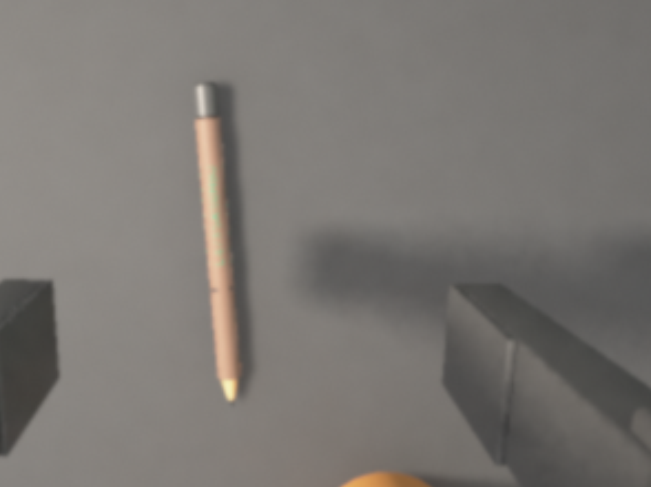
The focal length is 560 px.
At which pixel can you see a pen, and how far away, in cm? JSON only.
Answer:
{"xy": [218, 233], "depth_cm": 18.7}

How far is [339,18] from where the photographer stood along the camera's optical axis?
0.601 feet

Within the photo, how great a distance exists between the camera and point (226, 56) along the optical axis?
0.180 m

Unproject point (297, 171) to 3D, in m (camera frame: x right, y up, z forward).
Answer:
(-0.010, 0.026, 0.194)

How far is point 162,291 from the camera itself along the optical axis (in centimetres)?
19.7

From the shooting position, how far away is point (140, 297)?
0.196 m

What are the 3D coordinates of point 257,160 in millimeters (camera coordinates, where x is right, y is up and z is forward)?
(-24, 29, 191)

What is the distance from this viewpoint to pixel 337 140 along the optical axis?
19.4 centimetres

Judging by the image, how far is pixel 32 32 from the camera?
0.548 feet

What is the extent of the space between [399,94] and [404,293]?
71mm

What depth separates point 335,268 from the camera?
20.5 cm

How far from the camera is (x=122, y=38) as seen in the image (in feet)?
0.567
